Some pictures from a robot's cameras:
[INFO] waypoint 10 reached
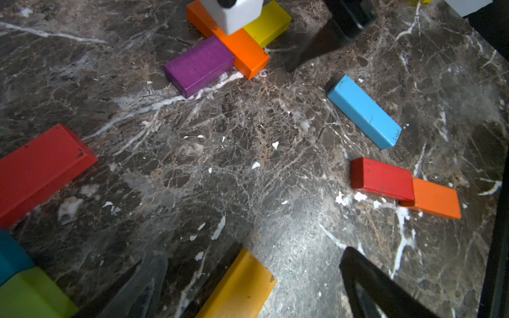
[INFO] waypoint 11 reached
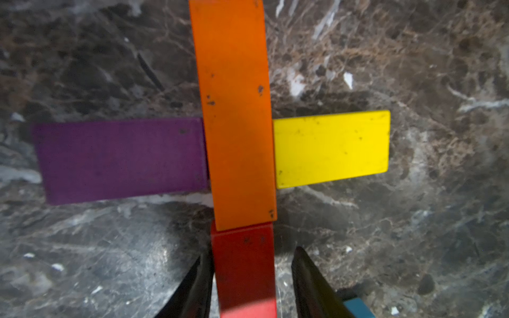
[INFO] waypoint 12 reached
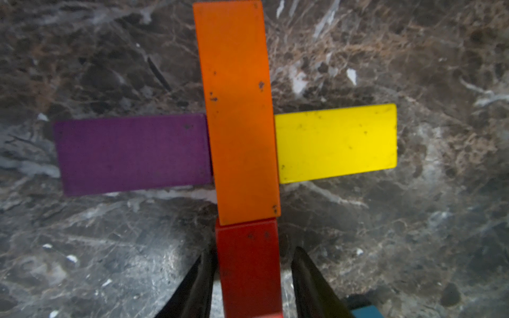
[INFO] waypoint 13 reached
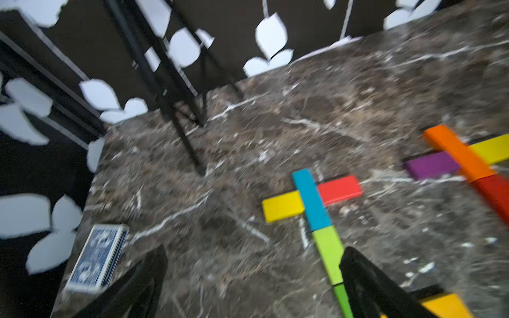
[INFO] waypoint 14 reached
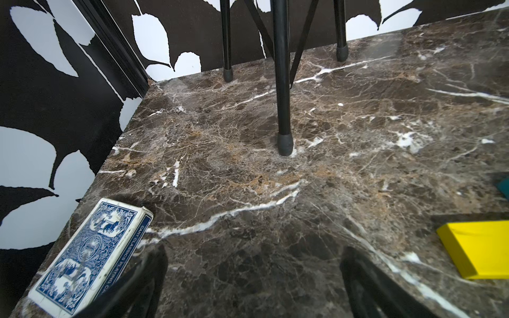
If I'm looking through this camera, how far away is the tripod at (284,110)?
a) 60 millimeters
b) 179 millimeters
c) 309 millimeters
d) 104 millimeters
b) 179 millimeters
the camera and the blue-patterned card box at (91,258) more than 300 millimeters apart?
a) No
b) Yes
a) No
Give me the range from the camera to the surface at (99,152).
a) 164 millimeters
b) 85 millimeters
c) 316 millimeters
c) 316 millimeters
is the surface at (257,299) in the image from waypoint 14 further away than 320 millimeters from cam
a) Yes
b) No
b) No
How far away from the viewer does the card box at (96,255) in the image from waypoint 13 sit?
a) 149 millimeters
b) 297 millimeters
b) 297 millimeters
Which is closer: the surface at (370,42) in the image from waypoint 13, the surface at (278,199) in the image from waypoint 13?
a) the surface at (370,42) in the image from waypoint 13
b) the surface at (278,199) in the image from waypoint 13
b) the surface at (278,199) in the image from waypoint 13
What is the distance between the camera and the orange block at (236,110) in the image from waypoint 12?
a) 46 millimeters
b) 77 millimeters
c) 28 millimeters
b) 77 millimeters
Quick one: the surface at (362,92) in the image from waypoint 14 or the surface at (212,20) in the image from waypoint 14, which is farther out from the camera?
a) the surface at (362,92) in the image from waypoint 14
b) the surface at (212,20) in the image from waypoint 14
b) the surface at (212,20) in the image from waypoint 14
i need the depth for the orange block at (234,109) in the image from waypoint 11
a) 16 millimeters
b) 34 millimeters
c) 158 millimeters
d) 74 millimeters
d) 74 millimeters
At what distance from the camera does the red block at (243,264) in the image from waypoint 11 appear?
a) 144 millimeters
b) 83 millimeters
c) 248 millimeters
b) 83 millimeters
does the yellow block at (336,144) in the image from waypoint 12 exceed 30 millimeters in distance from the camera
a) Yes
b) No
a) Yes
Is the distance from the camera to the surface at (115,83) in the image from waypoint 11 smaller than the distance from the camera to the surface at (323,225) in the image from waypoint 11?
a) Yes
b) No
a) Yes
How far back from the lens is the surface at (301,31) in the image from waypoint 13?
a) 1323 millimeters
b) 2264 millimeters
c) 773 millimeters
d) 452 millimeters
d) 452 millimeters
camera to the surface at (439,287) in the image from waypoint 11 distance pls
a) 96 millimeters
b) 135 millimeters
b) 135 millimeters
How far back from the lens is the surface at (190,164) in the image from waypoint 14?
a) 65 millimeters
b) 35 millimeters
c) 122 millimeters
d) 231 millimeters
d) 231 millimeters
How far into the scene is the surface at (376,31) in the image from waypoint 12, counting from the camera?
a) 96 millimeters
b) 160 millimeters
a) 96 millimeters
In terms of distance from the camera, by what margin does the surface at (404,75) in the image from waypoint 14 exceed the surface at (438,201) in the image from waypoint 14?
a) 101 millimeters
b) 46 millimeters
a) 101 millimeters
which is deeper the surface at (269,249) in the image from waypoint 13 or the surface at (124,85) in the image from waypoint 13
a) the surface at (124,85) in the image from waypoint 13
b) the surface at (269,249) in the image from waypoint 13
a) the surface at (124,85) in the image from waypoint 13
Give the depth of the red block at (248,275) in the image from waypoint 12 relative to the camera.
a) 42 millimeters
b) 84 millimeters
b) 84 millimeters
